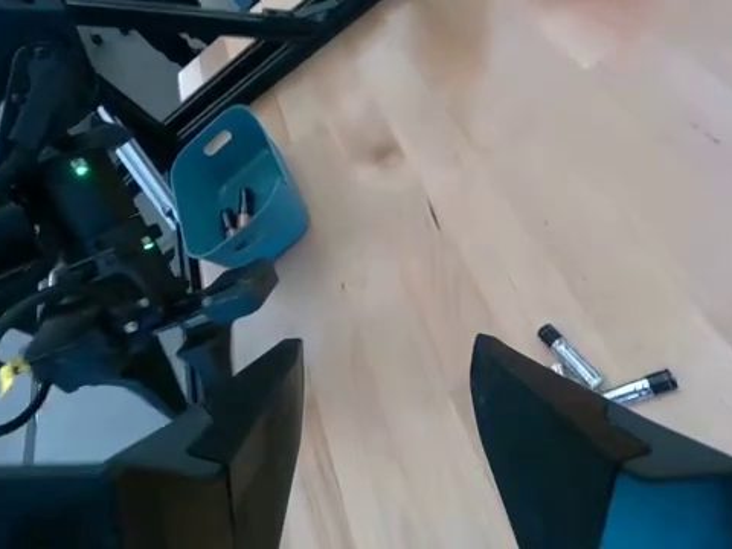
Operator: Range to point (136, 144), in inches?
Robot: It's roughly 21.5 in from the lens.
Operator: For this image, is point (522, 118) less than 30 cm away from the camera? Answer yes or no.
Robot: no
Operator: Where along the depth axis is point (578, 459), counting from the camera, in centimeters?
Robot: That's 6.8 cm.
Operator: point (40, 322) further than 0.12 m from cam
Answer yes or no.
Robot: yes
